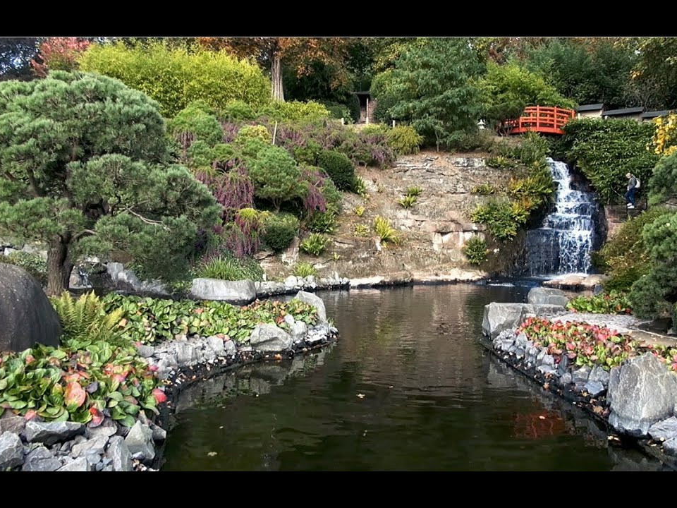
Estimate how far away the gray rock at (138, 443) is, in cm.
487.1
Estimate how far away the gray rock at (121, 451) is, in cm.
449.6
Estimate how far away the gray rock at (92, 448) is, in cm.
455.1
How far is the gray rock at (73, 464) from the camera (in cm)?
426.6
